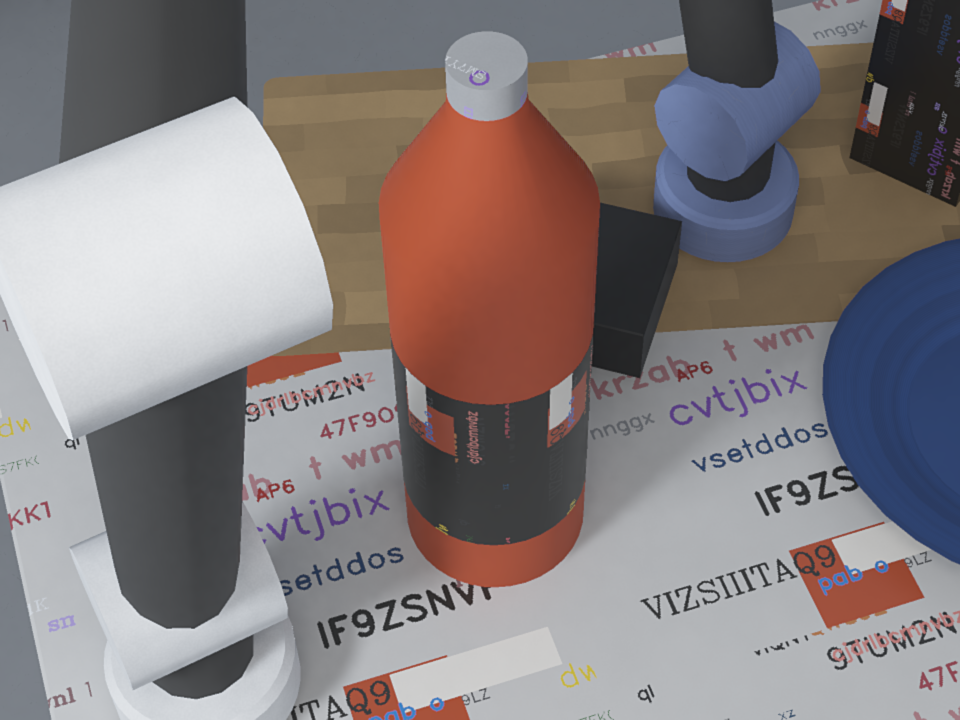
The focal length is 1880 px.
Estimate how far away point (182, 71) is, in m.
0.50
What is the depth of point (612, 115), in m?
1.09
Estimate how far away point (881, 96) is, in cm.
101.6
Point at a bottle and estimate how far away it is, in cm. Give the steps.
Position in the image: (491, 322)
Edge pixels: (388, 309), (593, 309)
Span in the image = 593 - 388 = 205 px
Actual span ≈ 8.4 cm
Depth = focal length × actual span / span in the image = 1880 × 8.4 / 205 = 77.0 cm
